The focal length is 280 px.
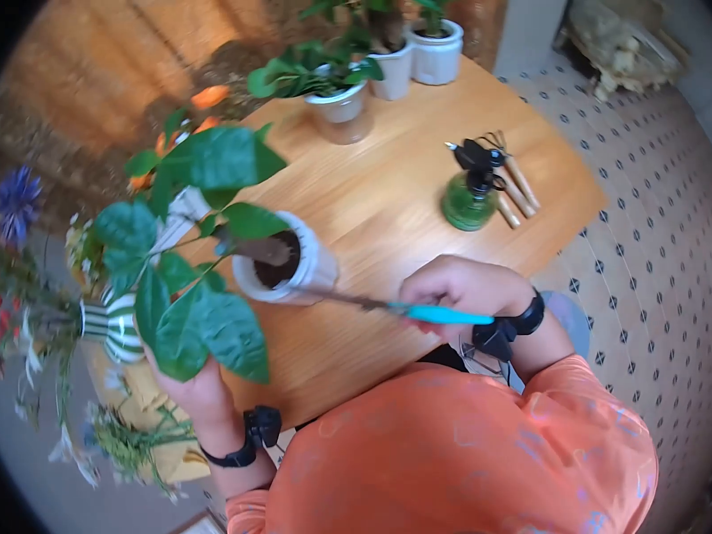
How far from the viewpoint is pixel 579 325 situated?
54.2cm

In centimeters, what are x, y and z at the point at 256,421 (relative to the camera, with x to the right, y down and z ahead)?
(-11.8, 17.8, 26.4)

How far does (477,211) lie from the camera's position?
33.1 cm

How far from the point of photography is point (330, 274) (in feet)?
1.307

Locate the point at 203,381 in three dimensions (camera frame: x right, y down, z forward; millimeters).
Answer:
(-113, 84, 166)

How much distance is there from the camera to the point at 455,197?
0.342m

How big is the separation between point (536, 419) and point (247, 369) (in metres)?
0.217

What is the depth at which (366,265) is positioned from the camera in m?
0.390

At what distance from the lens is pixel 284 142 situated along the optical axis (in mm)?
481

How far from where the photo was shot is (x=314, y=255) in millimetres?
308

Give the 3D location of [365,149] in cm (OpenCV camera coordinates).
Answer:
(1.4, -20.1, 43.9)

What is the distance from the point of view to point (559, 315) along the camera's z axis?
55.6 cm

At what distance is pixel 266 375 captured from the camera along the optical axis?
0.153 m

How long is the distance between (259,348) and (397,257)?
268 mm

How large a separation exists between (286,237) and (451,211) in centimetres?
21.7
